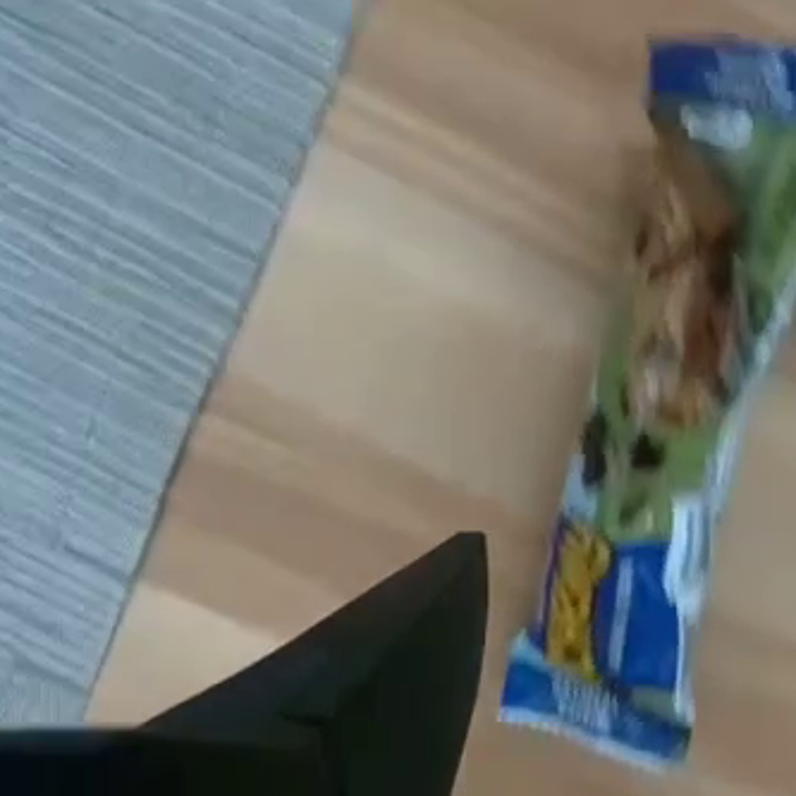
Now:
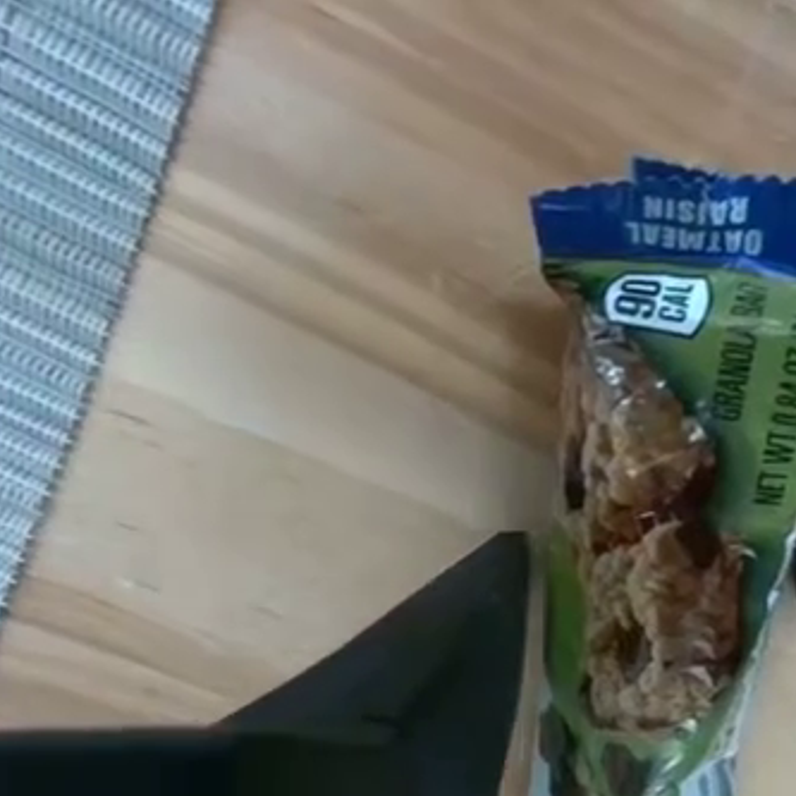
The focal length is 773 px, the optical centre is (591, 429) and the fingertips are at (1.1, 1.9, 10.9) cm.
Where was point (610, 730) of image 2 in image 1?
[636, 416]
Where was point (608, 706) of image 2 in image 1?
[638, 396]
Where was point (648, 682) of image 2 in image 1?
[671, 382]
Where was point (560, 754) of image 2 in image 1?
[594, 443]
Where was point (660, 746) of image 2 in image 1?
[673, 436]
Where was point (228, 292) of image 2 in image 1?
[377, 169]
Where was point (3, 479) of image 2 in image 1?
[211, 297]
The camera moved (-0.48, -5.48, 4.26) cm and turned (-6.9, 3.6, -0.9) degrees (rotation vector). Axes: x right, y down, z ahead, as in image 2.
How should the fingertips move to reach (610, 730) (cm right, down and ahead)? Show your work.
In image 1: (636, 416)
Lens distortion: small
Corrected for the turn = (636, 416) rotated by (6.9, -3.6, 0.9) degrees = (588, 323)
Shift in y = 323 - 730 = -407 px
Pixels from centre = 323 - 429 = -106 px
Depth = (focal length * move down - pixels from centre * move ahead) / shift = (773 * (-5.48) - (-106) * 4.26) / (-407) = (-4236.04 - (-451.56)) / (-407) = -3784.48 / (-407) = 9.3 cm
Right of the camera = (x - centre x) * depth / focal length = (610 - 591) * 9.3 / 773 = 0.2 cm
Down from the camera = (y - centre y) * depth / focal length = (730 - 429) * 9.3 / 773 = 3.6 cm
Offset = (right, down, depth) - fingertips = (0.2, 3.6, 9.3) - (1.1, 1.9, 10.9) = (-0.9, 1.7, -1.6) cm
Between the fingers? maybe
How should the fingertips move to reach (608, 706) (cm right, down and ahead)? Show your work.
In image 1: (638, 396)
Lens distortion: small
Corrected for the turn = (638, 396) rotated by (6.9, -3.6, 0.9) degrees = (591, 302)
Shift in y = 302 - 706 = -404 px
Pixels from centre = 302 - 429 = -127 px
Depth = (focal length * move down - pixels from centre * move ahead) / shift = (773 * (-5.48) - (-127) * 4.26) / (-404) = (-4236.04 - (-541.02)) / (-404) = -3695.02 / (-404) = 9.1 cm
Right of the camera = (x - centre x) * depth / focal length = (608 - 591) * 9.1 / 773 = 0.2 cm
Down from the camera = (y - centre y) * depth / focal length = (706 - 429) * 9.1 / 773 = 3.3 cm
Offset = (right, down, depth) - fingertips = (0.2, 3.3, 9.1) - (1.1, 1.9, 10.9) = (-0.9, 1.4, -1.8) cm
Between the fingers? yes
